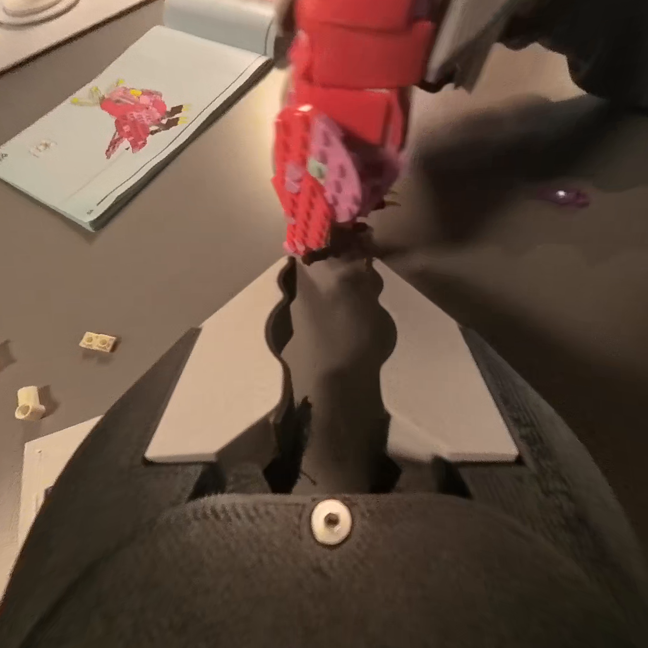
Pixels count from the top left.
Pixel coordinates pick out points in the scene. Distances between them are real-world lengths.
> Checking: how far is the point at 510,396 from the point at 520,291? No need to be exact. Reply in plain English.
Approximately 12 cm.
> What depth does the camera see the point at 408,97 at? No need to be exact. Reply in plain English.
It's about 10 cm away.
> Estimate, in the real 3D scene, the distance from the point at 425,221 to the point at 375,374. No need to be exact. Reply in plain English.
It's about 10 cm.
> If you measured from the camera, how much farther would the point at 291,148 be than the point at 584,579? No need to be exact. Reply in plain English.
I'd say 7 cm.
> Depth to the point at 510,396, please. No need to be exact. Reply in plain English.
The depth is 8 cm.
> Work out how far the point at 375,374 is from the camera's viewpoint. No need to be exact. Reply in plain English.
Its depth is about 16 cm.
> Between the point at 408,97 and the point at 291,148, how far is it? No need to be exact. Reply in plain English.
About 4 cm.
